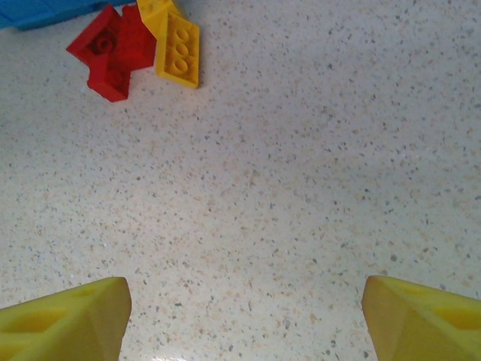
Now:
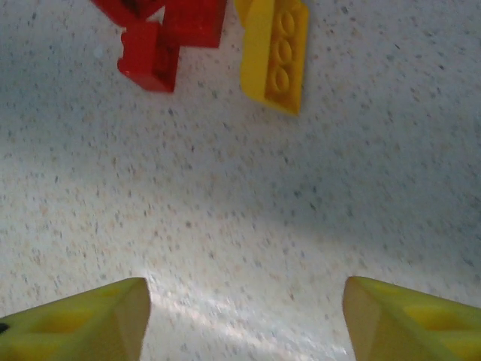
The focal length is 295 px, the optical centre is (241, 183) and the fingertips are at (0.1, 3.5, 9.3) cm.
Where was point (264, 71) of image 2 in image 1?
[163, 58]
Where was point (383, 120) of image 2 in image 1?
[256, 77]
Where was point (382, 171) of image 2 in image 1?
[260, 107]
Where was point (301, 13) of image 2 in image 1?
[193, 29]
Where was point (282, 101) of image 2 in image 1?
[182, 77]
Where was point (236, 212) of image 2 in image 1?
[169, 161]
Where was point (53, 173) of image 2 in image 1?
[53, 169]
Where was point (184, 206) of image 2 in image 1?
[135, 167]
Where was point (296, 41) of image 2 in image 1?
[191, 45]
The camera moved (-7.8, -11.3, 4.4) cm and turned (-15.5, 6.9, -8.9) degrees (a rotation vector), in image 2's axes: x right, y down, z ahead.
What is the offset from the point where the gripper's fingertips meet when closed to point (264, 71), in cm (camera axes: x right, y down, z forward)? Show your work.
Match in image 1: (163, 58)
Lens distortion: small
Without the rotation = (163, 58) rotated by (15.5, -6.9, 8.9) degrees = (137, -77)
Parallax in y = -77 − 71 = -148 px
Pixels from centre = -77 − 183 = -260 px
Depth = (focal length × move down − pixels from centre × move ahead) ÷ parallax = (295 × (-11.3) − (-260) × 4.4) ÷ (-148) = (-3333.5 − (-1144)) ÷ (-148) = -2189.5 ÷ (-148) = 14.8 cm
Right of the camera = (x − centre x) × depth ÷ focal length = (264 − 241) × 14.8 ÷ 295 = 1.2 cm
Down from the camera = (y − centre y) × depth ÷ focal length = (71 − 183) × 14.8 ÷ 295 = -5.6 cm
From the fingertips = (right, down, depth) − fingertips = (1.2, -5.6, 14.8) − (0.1, 3.5, 9.3) = (1.1, -9.1, 5.5) cm
Between the fingers? no
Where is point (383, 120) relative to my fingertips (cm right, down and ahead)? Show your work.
Match in image 1: (256, 77)
Lens distortion: small
Without the rotation = (256, 77) rotated by (15.5, -6.9, 8.9) degrees = (245, -23)
Parallax in y = -23 − 120 = -143 px
Pixels from centre = -23 − 183 = -206 px
Depth = (focal length × move down − pixels from centre × move ahead) ÷ parallax = (295 × (-11.3) − (-206) × 4.4) ÷ (-143) = (-3333.5 − (-906.4)) ÷ (-143) = -2427.1 ÷ (-143) = 17.0 cm
Right of the camera = (x − centre x) × depth ÷ focal length = (383 − 241) × 17.0 ÷ 295 = 8.2 cm
Down from the camera = (y − centre y) × depth ÷ focal length = (120 − 183) × 17.0 ÷ 295 = -3.6 cm
From the fingertips = (right, down, depth) − fingertips = (8.2, -3.6, 17.0) − (0.1, 3.5, 9.3) = (8.1, -7.1, 7.7) cm
Between the fingers? no
